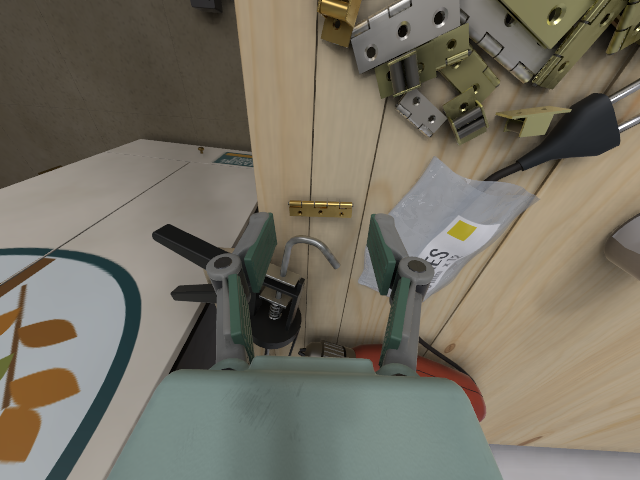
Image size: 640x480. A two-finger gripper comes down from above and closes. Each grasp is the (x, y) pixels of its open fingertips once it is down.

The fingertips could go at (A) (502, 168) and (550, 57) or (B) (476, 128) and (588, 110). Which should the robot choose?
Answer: A

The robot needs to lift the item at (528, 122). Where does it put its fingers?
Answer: [[511, 150], [535, 86]]

